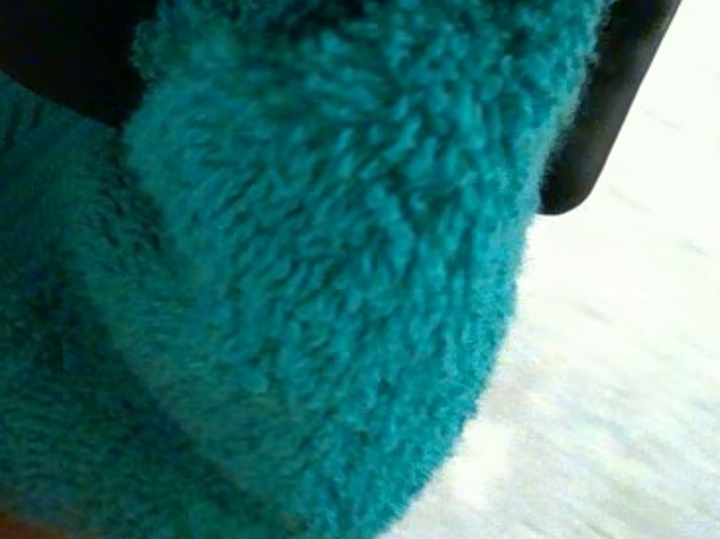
Q1. If I'm looking through this camera, how far away is the spot at (630, 246), in cm?
A1. 57.4

Q2. How far from the camera would you say the spot at (632, 449) is, in cm?
A2. 57.5

Q3. Could you work out the distance between the spot at (630, 246) and the spot at (524, 370), in cm?
A3. 11.9

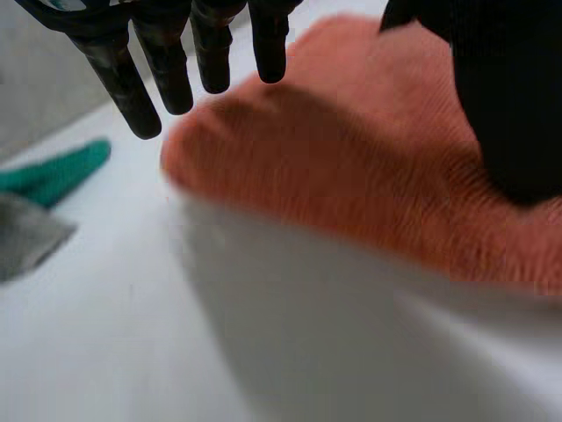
Q4. If I'm looking through this camera, how far away is the grey cloth @ (26, 232), in cm?
A4. 26.0

Q5. How far from the camera would you say the spot at (332, 301) is, in cm?
A5. 14.6

Q6. Could you work out the distance between the spot at (284, 272) and the green cloth @ (53, 171), in cm?
A6. 25.9

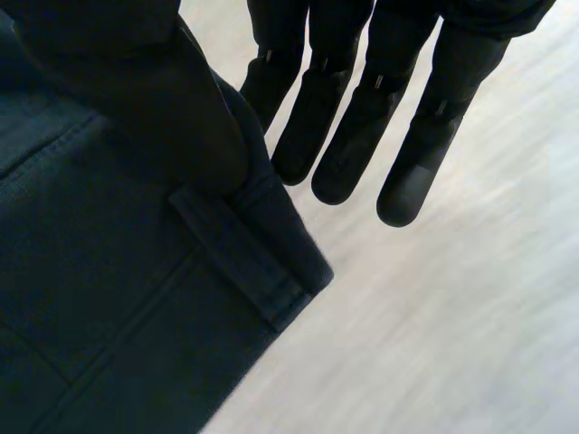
Q7. If I'm looking through this camera, how far away is the spot at (526, 371), in cm?
A7. 48.5

Q8. How far from the camera would you say the spot at (564, 363) is, in cm?
A8. 48.3

Q9. Could you work out the distance between the spot at (442, 202) and the spot at (564, 363), in cm?
A9. 27.1

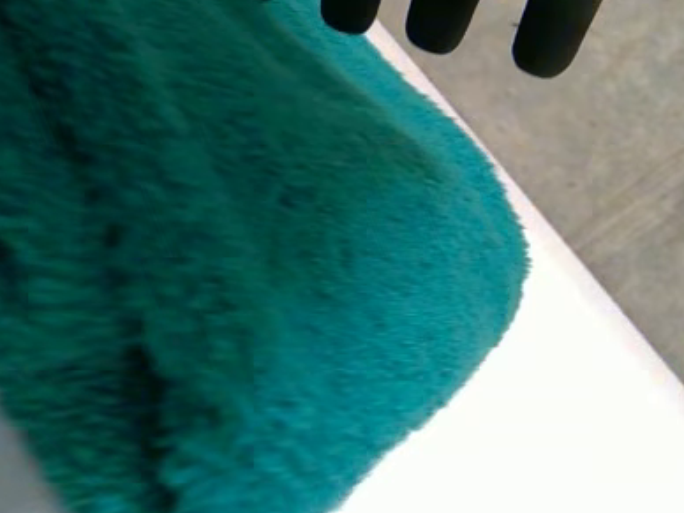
Q10. If I'm looking through this camera, how far away is the spot at (660, 492), in cm?
A10. 32.7

Q11. How far from the camera would you say the spot at (572, 334) is, in cm?
A11. 40.9

Q12. Could you work out the distance between the spot at (660, 492) and the spot at (631, 178), in cm?
A12. 39.6

